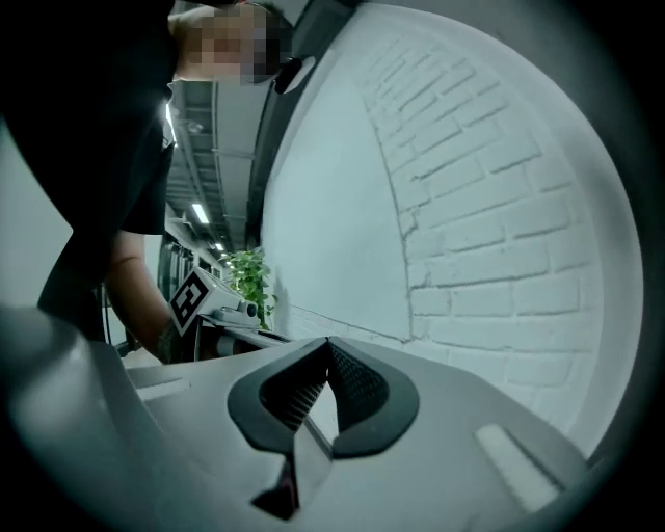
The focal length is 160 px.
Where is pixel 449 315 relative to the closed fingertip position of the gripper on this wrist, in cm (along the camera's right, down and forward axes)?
(25.7, 5.5, 17.2)

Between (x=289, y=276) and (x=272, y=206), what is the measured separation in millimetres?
1122

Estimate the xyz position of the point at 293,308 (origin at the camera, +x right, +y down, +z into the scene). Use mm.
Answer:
(-285, 321, 1114)

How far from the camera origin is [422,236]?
13.18 inches

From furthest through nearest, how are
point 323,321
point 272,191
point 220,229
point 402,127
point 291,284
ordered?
point 220,229, point 272,191, point 291,284, point 323,321, point 402,127

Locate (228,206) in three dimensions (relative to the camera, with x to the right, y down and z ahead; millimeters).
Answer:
(-1938, -1089, 2505)

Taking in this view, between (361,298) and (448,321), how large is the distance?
27.9 centimetres

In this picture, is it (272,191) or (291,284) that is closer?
(291,284)

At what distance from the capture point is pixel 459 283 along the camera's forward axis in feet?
0.867

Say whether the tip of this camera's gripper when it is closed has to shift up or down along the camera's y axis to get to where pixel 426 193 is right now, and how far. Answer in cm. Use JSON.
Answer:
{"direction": "up", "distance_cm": 21.9}

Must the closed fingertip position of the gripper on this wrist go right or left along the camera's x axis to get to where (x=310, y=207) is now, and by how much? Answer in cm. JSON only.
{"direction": "left", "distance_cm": 11.8}

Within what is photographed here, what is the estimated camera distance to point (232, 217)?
2.887 m

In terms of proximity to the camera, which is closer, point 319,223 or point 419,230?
point 419,230

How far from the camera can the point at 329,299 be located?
0.682m

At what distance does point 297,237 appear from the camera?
102.2 cm

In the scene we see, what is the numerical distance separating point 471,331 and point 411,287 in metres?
0.167

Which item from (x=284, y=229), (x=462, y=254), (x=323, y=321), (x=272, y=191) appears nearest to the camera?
(x=462, y=254)

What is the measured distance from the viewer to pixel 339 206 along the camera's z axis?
0.614 m

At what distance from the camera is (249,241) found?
149.43 inches

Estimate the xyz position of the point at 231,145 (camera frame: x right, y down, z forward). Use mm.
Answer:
(-1204, -1419, 1408)

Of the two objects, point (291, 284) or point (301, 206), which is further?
point (291, 284)

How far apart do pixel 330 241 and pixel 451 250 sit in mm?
472

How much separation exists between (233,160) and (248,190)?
669 millimetres

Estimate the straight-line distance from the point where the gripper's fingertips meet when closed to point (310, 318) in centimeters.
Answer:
80.8

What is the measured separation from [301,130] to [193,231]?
13.733ft

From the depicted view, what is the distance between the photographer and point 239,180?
1984 millimetres

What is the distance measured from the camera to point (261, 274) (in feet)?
4.145
